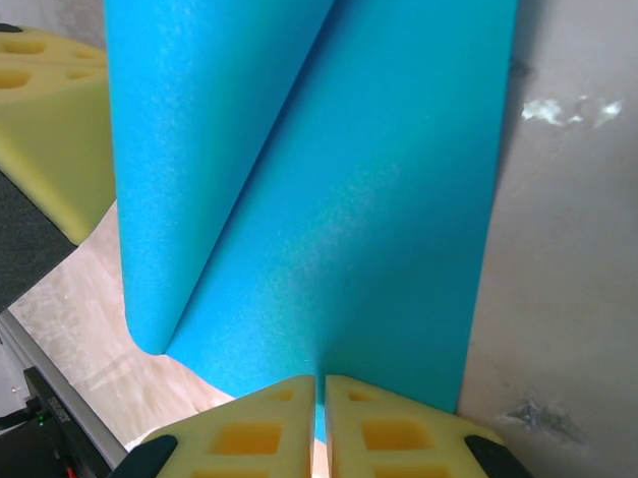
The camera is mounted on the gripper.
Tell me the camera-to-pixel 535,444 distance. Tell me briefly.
6.2 centimeters from the camera.
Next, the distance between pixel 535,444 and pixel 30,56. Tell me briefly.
Estimated: 12.2 centimeters.
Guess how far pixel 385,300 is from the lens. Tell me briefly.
About 7.5 centimeters from the camera.
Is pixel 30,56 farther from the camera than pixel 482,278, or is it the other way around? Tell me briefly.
Looks like pixel 30,56.
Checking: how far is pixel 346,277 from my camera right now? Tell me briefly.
It's roughly 7.9 centimeters from the lens.
